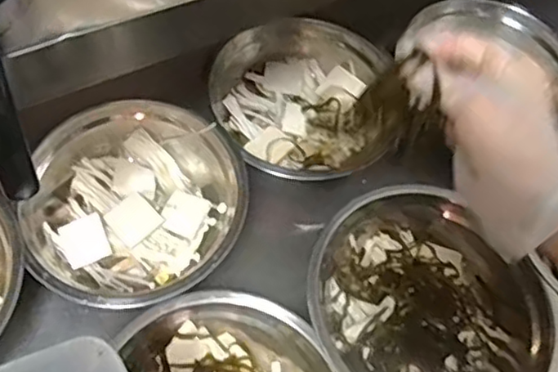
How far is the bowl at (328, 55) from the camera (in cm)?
61.4
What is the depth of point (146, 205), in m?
0.510
